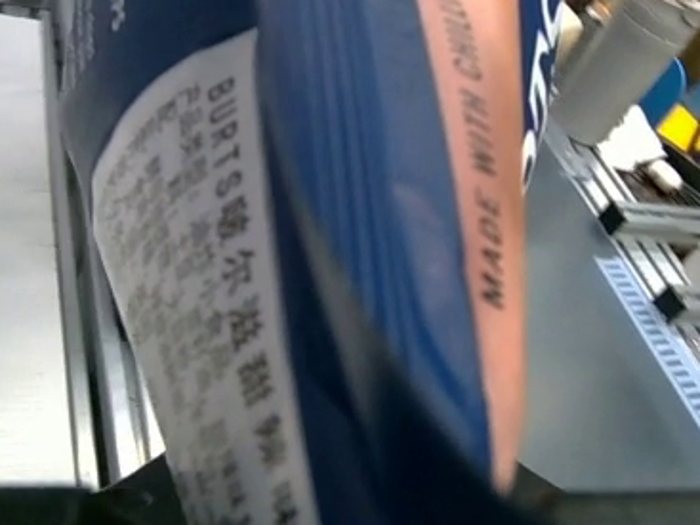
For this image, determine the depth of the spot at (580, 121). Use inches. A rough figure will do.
Roughly 34 inches.
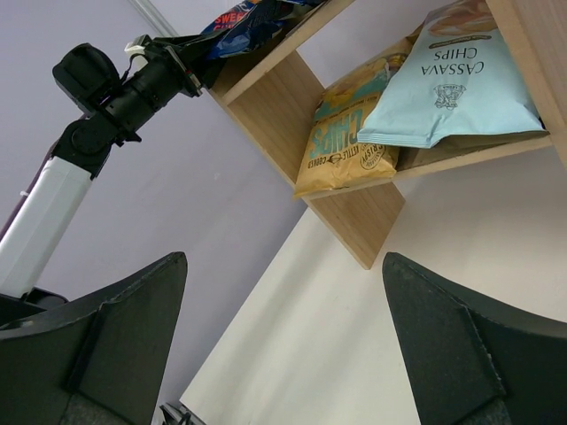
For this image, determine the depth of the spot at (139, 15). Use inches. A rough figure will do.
Roughly 36 inches.
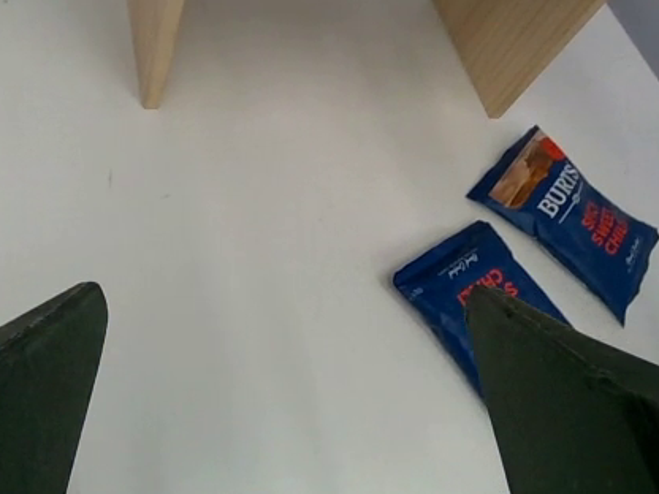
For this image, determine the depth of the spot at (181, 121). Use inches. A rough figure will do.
Roughly 21 inches.
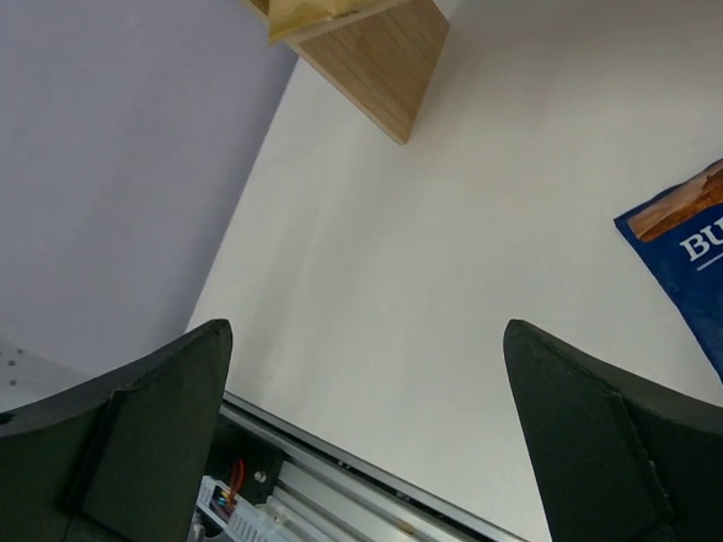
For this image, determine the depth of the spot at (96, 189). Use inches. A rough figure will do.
Roughly 31 inches.
